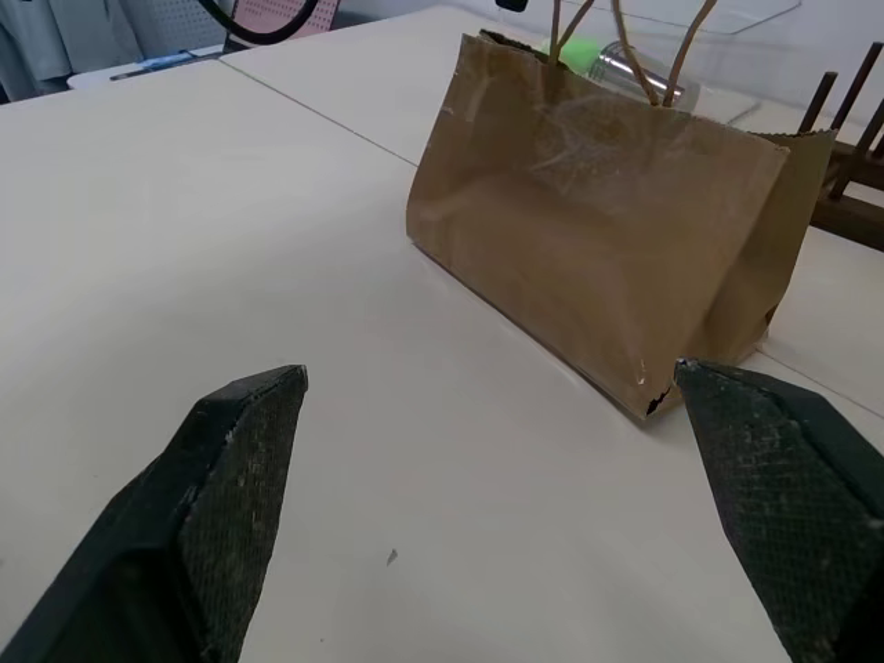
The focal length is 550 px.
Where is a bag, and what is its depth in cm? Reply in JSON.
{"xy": [630, 228], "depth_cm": 24.9}
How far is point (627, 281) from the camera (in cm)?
25.0
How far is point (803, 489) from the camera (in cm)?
6.8
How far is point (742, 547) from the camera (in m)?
0.081
